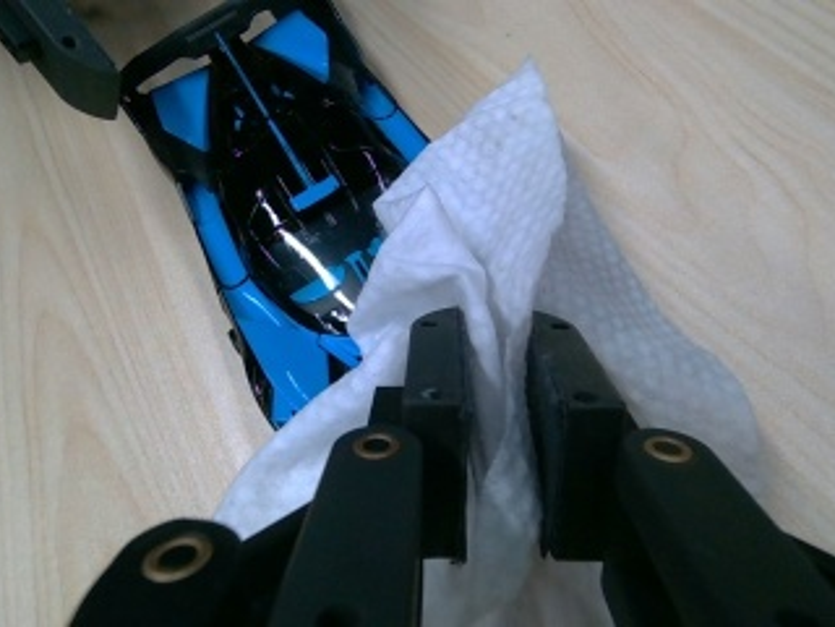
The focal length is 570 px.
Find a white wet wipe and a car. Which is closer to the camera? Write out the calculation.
White wet wipe: at (468, 246), depth ≈ 9.6 cm
Car: at (272, 197), depth ≈ 15.1 cm
Compare the depths: 9.6 < 15.1
Answer: white wet wipe
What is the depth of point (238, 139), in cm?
15.6
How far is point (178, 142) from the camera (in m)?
0.15
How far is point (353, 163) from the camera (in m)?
0.15
